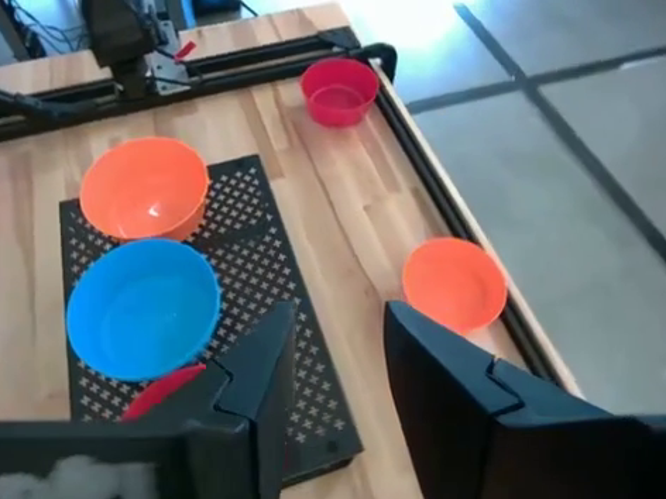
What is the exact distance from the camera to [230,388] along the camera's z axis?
6.6cm

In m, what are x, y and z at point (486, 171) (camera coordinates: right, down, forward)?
(0.579, -0.298, 1.790)

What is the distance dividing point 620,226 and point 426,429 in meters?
1.890

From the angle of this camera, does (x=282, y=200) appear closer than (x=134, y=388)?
No

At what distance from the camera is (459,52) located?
218.5 cm

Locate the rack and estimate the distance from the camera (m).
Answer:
(251, 258), 0.441 m

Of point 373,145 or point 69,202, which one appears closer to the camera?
point 69,202

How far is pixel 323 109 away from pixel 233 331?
0.410 metres

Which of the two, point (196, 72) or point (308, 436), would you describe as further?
point (196, 72)

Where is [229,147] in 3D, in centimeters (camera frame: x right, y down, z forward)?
(-15.8, -15.5, 69.3)

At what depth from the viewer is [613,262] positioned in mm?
1602

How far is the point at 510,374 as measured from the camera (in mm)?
74

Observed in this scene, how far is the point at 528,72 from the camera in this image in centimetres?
212.1

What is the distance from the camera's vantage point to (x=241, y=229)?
1.501ft

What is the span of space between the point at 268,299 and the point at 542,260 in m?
1.397

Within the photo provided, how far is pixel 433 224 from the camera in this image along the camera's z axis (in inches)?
24.98

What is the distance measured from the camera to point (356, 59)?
0.776 m

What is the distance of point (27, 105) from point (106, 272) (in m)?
0.441
